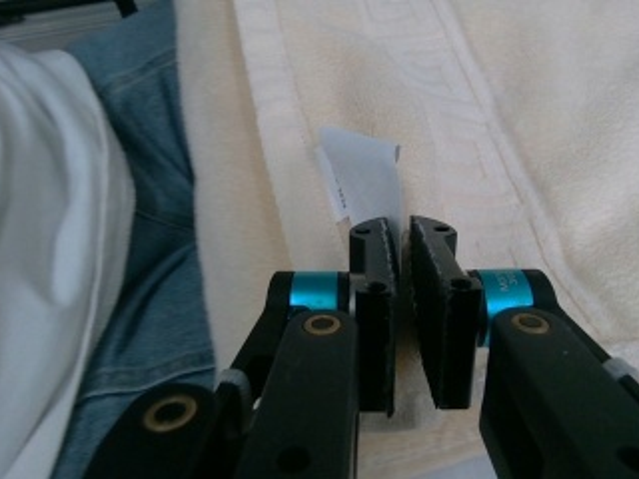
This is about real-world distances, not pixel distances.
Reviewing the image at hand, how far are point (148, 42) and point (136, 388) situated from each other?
0.248m

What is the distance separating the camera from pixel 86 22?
1180 millimetres

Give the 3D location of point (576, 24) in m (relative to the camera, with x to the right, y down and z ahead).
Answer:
(0.125, -0.104, 0.200)

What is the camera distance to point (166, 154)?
30.5cm

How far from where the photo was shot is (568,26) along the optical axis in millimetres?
200

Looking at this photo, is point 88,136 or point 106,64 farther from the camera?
point 106,64

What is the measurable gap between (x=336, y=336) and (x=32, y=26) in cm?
145.7

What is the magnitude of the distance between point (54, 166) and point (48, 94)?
0.053 meters

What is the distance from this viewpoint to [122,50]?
32.9cm

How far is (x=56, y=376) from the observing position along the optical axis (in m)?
0.210

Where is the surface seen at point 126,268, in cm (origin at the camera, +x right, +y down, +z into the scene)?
(-11.1, 1.7, 26.1)

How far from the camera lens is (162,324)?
240mm

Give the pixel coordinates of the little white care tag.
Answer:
[360, 184]

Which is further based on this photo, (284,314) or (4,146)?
(4,146)

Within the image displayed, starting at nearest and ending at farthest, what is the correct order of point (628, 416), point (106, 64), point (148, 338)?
point (628, 416) < point (148, 338) < point (106, 64)

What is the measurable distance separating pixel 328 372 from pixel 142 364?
7.60 inches

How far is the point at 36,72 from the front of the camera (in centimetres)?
27.9

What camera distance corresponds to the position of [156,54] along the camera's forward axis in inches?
12.71
